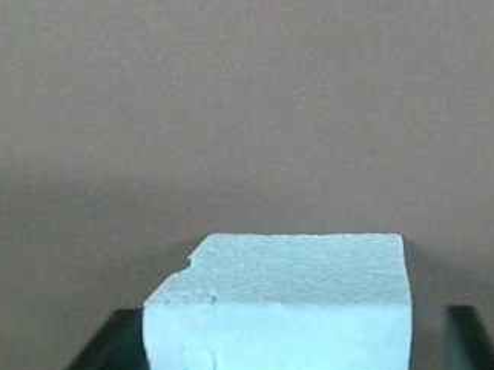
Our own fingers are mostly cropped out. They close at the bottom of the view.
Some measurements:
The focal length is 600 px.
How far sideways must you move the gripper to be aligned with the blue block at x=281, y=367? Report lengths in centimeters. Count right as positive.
-0.1
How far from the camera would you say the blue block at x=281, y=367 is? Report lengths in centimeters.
12.9
